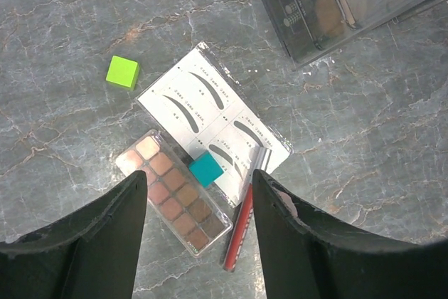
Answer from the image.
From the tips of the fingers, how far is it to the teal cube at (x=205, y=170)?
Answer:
0.148m
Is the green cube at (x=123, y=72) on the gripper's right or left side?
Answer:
left
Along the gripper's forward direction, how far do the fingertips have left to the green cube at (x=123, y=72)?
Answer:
0.152m
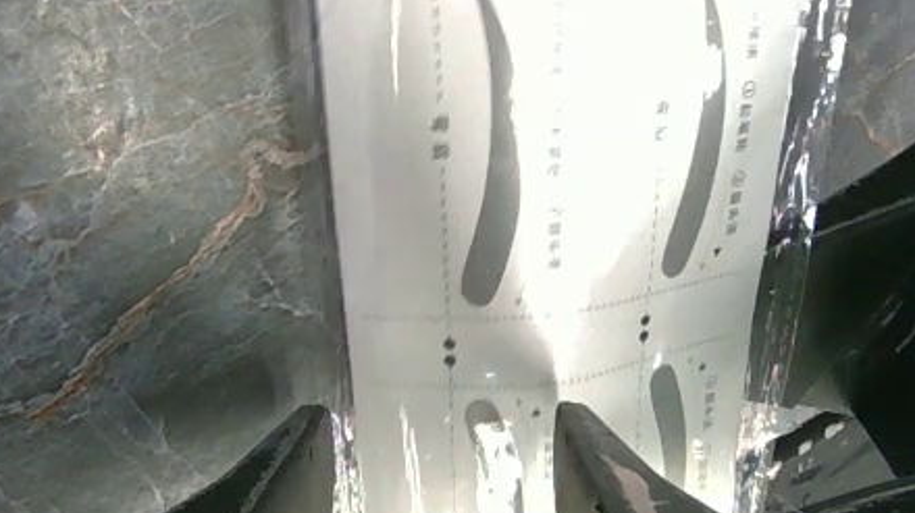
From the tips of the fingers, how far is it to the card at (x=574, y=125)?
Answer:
0.053m
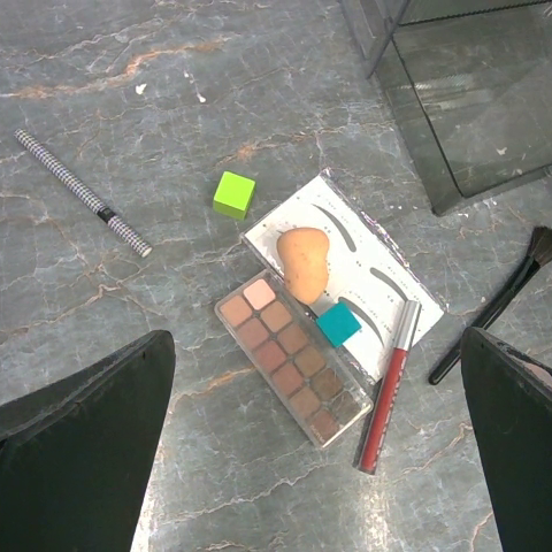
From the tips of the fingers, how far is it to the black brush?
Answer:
0.300m
